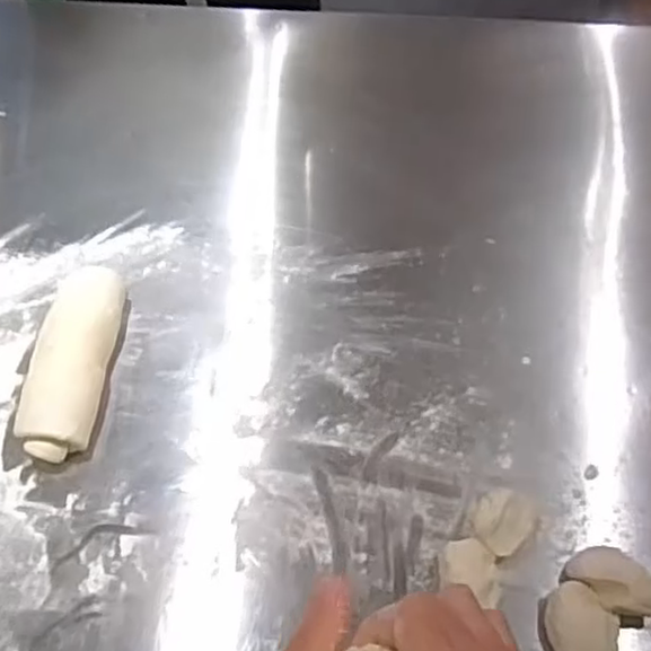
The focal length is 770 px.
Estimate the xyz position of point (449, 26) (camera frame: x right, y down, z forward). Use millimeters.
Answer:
(274, -659, 1668)

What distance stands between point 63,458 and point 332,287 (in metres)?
0.230

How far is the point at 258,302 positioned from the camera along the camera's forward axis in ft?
1.970

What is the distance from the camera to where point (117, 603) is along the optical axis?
47.4 cm

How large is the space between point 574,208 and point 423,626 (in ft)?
4.942

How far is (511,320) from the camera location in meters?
1.822

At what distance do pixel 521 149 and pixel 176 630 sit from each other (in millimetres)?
1465

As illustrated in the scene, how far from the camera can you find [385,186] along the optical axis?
1.864 metres

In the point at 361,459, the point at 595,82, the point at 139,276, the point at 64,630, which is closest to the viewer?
the point at 64,630

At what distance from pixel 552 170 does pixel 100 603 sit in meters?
1.458

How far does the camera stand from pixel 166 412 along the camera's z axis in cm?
54.7

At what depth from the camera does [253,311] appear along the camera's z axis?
593mm

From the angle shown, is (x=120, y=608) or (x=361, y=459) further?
(x=361, y=459)

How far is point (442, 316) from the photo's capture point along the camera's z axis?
594mm

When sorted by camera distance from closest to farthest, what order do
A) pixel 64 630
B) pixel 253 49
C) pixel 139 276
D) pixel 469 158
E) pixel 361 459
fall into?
pixel 64 630
pixel 361 459
pixel 139 276
pixel 253 49
pixel 469 158

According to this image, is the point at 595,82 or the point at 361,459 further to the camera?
the point at 595,82

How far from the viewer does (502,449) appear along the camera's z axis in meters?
0.531

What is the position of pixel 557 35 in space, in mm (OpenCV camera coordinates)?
(490, -611, 1580)

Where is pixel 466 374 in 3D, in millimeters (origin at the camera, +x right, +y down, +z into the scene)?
(105, 36, 565)

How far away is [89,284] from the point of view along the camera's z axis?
1.847ft

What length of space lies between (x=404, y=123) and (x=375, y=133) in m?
0.074

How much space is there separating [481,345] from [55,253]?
34.6 cm

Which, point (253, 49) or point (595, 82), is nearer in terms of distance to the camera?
point (253, 49)
